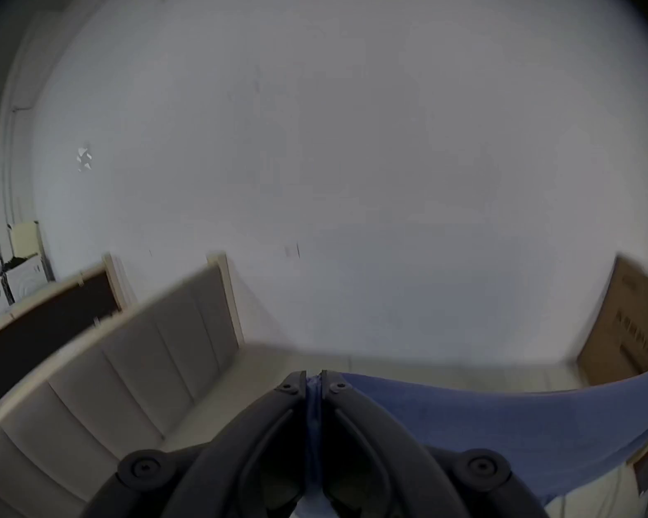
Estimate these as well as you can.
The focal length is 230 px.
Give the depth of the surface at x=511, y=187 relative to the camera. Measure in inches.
19.6 inches

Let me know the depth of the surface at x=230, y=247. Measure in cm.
77.0 centimeters

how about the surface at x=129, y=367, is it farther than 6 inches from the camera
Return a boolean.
true

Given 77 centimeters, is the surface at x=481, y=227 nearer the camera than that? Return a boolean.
true

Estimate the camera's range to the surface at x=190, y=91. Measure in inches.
24.4 inches

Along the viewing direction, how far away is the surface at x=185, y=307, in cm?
58.1 centimeters

